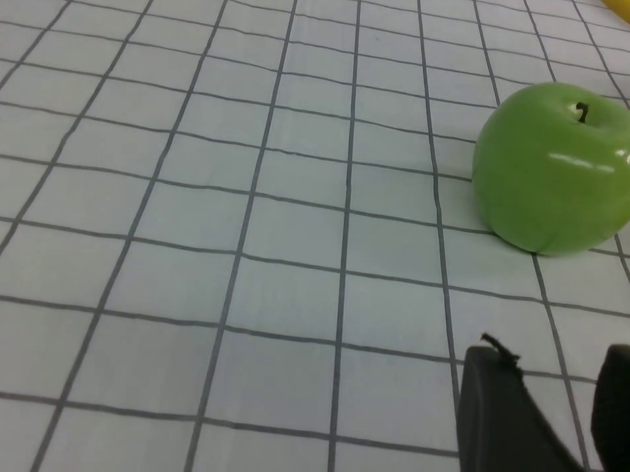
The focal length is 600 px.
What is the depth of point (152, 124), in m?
0.327
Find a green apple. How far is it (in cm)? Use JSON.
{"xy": [563, 159], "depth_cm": 25.9}
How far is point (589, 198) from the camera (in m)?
0.262
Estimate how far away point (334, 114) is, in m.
0.360
